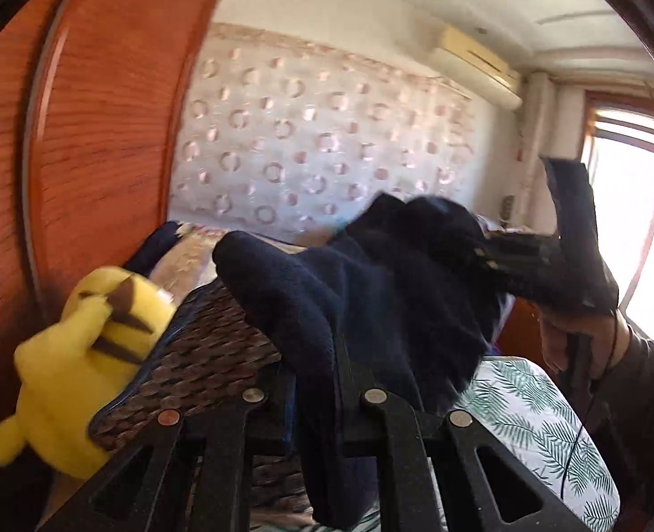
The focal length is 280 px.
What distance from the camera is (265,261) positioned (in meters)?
0.122

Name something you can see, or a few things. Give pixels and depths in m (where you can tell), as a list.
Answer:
- yellow plush toy [84,355]: 0.223 m
- window [637,225]
- dark navy garment [367,297]
- woven brown cushion [205,355]
- palm-leaf cover [529,418]: 0.271 m

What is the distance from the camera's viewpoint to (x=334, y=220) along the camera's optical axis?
1.976 meters

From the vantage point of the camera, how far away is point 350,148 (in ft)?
5.862

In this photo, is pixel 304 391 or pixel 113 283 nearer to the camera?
pixel 304 391

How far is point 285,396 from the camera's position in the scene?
7.9 centimetres

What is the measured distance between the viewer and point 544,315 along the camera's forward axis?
149 millimetres

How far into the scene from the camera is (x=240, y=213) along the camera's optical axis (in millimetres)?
1860

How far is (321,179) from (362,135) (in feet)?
1.413

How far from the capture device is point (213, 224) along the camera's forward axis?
1861mm

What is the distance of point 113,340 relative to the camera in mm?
281

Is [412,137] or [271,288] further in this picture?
[412,137]

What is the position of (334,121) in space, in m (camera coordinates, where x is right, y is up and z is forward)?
(0.057, 0.977, 1.698)

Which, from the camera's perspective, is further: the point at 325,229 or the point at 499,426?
the point at 325,229

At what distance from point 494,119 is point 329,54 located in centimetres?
142.0

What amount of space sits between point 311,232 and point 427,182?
95.4 centimetres

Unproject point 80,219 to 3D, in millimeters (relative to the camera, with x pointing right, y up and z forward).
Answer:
(-545, 111, 429)

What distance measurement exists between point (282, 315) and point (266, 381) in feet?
0.097
